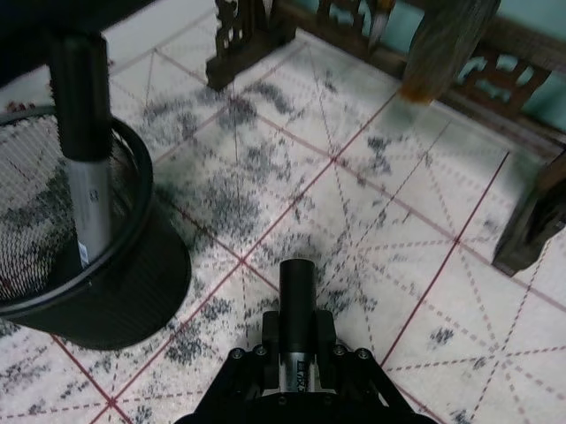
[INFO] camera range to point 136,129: 10.4 in
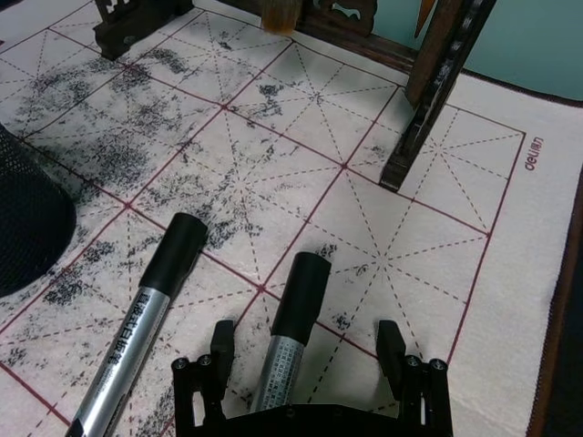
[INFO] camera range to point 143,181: 9.0 in
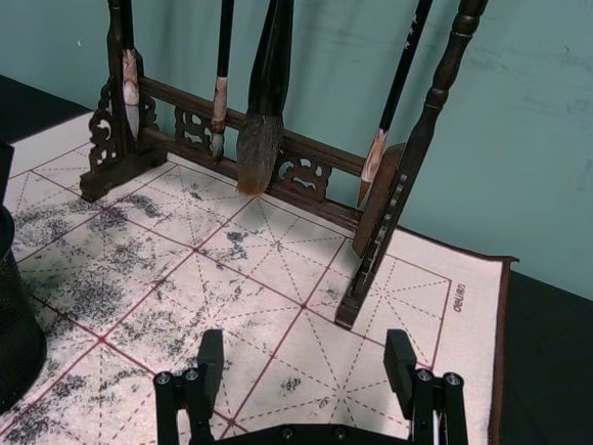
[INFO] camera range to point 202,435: 4.5 in
